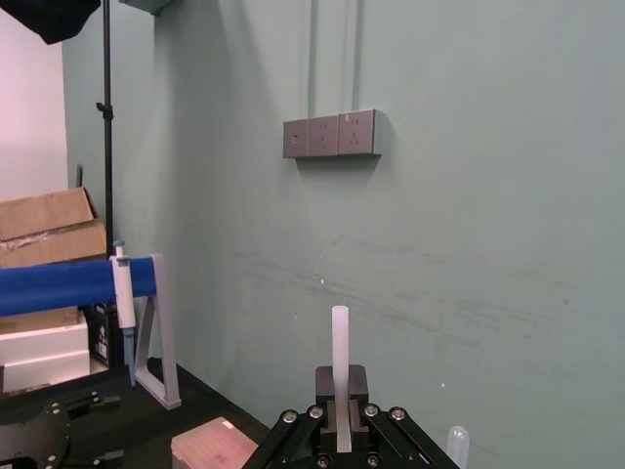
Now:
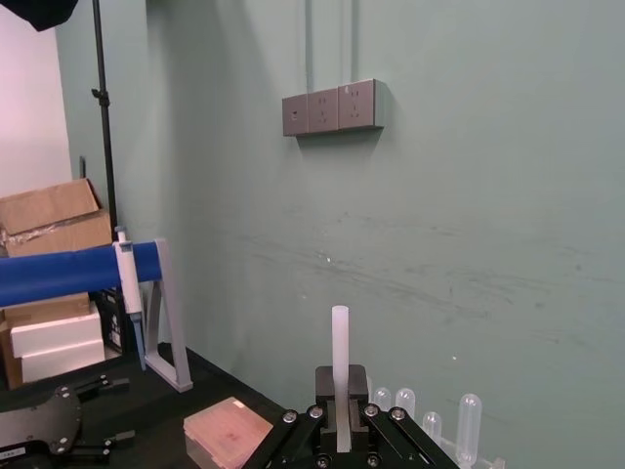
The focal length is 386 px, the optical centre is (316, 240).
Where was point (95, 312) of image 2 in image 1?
[83, 322]
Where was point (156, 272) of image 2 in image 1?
[151, 287]
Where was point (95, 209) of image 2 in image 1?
[90, 218]
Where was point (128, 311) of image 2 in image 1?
[121, 325]
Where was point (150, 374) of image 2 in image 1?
[139, 391]
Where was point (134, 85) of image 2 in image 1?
[137, 99]
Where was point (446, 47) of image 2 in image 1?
[444, 83]
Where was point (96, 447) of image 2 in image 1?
[84, 465]
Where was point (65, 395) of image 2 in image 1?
[56, 411]
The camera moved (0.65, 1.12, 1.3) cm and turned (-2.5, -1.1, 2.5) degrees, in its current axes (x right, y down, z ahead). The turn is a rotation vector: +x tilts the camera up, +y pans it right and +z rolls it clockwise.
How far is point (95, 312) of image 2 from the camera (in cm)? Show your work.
In image 1: (83, 322)
Lens distortion: small
With the camera's turn undone = (83, 322) rotated by (2.5, 1.1, -2.5) degrees = (98, 313)
Shift in x = 98 − 95 = 3 px, too small to triangulate
Depth ≈ 170.3 cm
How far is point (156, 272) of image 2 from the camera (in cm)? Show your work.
In image 1: (151, 287)
Lens distortion: small
With the camera's turn undone = (151, 287) rotated by (2.5, 1.1, -2.5) degrees = (162, 277)
Shift in x = 162 − 156 = 6 px, too small to triangulate
Depth ≈ 70.1 cm
